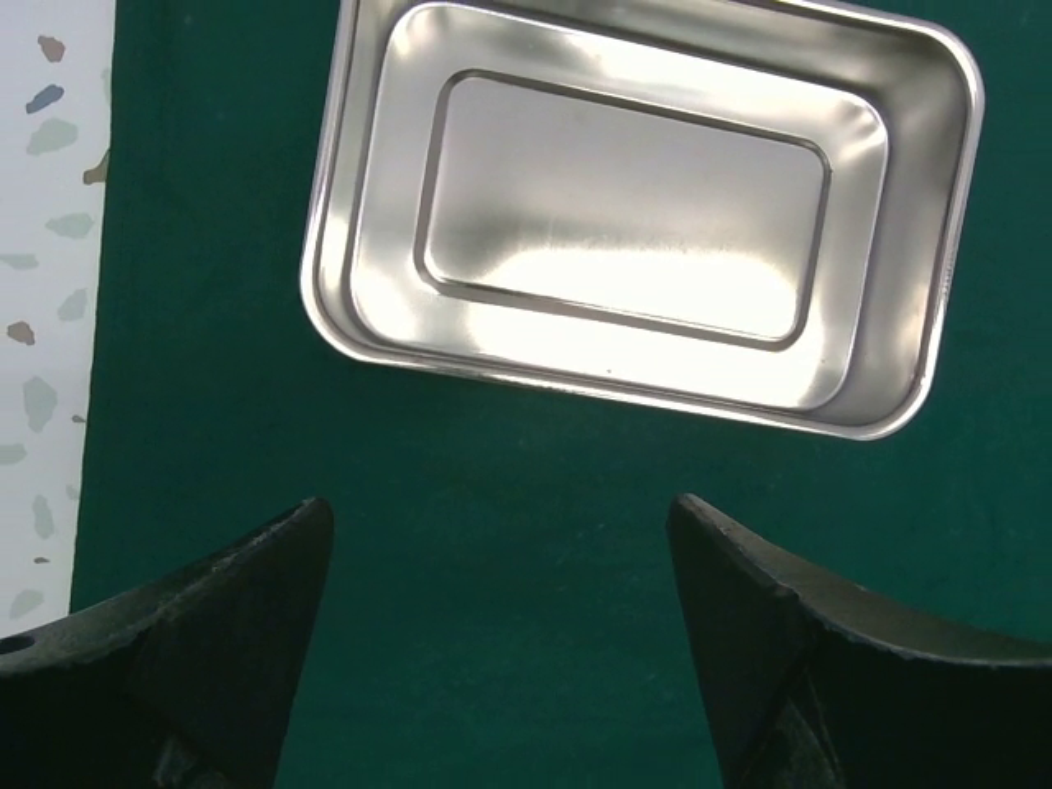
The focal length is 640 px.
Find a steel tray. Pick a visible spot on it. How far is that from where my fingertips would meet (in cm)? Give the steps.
Where the fingertips would meet: at (501, 506), depth ≈ 14.8 cm
Steel tray: at (674, 204), depth ≈ 28.1 cm
Forward = object depth - fingertip depth = 28.1 - 14.8 = 13.3 cm
Right of the fingertips ≈ 6.9 cm
Down from the fingertips ≈ -11.0 cm
Straight-line distance = √(forward² + right² + down²) = √(13.3² + 6.9² + (-11.0)²) = 18.6 cm
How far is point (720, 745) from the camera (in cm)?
11.4
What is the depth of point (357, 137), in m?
0.255
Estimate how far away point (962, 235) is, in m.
0.295
